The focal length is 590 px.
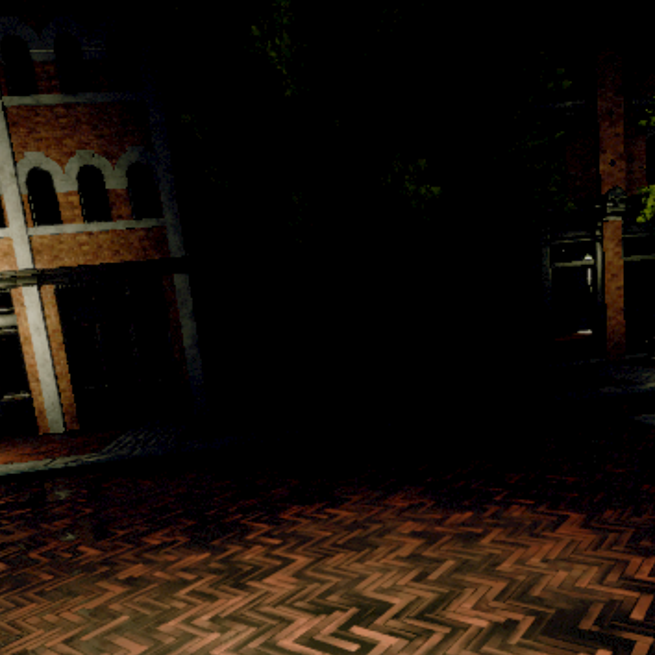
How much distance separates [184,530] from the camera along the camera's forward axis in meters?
6.14

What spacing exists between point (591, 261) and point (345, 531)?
39.4 ft

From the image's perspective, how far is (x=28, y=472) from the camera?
366 inches

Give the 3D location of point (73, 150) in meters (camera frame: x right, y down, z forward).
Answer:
(-5.08, -3.45, 13.31)

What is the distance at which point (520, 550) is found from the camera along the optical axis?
179 inches

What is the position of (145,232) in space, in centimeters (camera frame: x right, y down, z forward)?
(-376, -188, 1341)

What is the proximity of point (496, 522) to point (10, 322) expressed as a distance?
38.5 feet

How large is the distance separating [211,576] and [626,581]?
129 inches

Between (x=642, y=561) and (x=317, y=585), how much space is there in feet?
8.20

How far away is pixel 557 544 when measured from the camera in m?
4.55

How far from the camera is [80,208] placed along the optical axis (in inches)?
524

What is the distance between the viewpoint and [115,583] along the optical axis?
4.99 m

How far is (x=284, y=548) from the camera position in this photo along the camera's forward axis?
5264 mm

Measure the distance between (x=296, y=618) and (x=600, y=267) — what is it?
13.5m

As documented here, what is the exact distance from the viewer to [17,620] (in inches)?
179

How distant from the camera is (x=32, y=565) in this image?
5696 millimetres

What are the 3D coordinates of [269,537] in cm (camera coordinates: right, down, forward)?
(-55, 206, 560)
